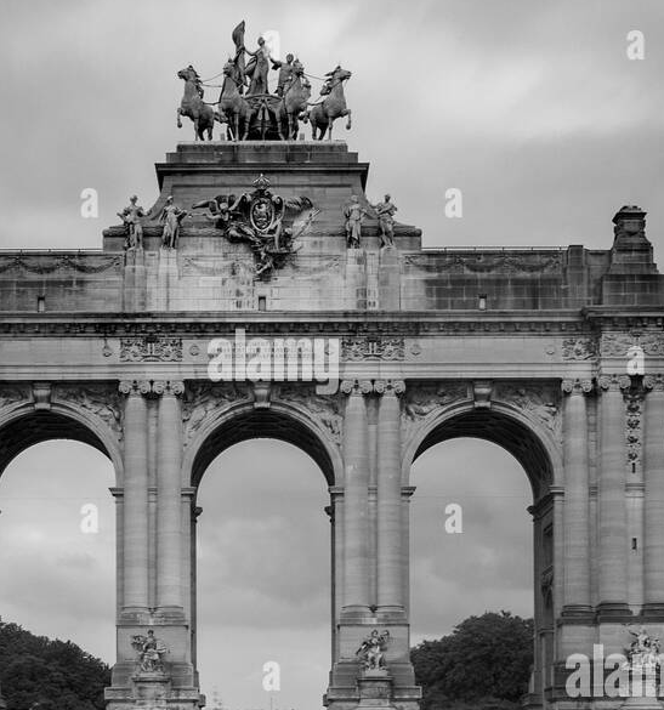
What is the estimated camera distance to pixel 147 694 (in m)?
75.6

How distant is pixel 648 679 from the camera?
79.4 metres

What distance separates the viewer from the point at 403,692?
7736cm

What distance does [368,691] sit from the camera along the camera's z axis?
74503 mm
